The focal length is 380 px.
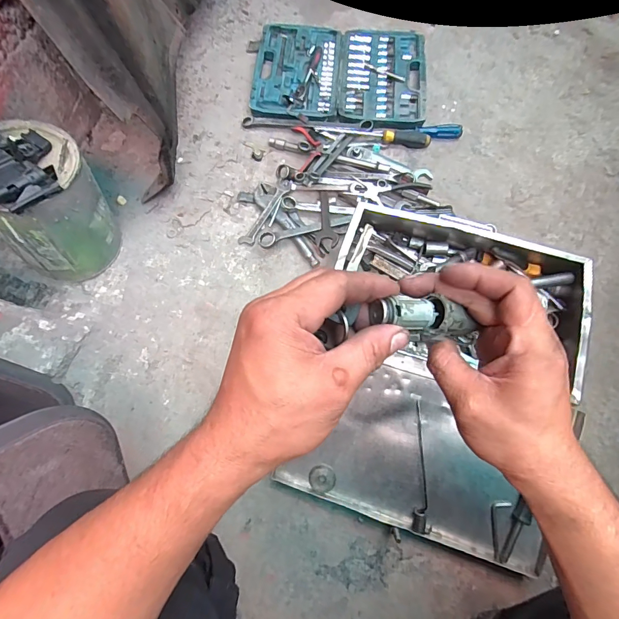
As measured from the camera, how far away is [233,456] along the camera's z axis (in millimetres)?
190

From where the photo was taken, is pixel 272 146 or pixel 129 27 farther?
pixel 272 146

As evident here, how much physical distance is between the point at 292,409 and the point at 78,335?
22.34 inches

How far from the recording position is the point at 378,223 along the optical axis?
0.71 meters

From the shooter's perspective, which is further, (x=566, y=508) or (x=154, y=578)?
(x=566, y=508)

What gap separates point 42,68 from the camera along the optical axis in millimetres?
702

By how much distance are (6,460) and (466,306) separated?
0.46 m

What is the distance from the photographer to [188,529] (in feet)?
0.64

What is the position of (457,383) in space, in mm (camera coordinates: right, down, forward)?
(92, 47, 238)

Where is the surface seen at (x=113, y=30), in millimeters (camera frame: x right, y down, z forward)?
(-285, -406, 553)

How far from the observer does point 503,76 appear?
954 millimetres

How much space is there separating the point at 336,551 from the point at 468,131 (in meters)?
0.89

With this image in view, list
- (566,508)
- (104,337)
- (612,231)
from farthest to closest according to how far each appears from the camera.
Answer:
1. (612,231)
2. (104,337)
3. (566,508)

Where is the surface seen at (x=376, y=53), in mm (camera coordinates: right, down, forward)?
(167, -634, 941)

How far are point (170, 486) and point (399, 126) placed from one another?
86.9cm

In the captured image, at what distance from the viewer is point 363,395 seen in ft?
1.90

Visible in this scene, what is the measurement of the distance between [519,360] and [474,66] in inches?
40.72

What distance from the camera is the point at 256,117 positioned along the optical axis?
2.821 ft

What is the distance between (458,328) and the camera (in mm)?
249

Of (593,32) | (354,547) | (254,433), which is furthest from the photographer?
(593,32)

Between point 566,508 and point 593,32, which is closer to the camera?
point 566,508

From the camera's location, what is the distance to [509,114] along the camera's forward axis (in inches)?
35.68

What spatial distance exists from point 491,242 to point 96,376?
711mm
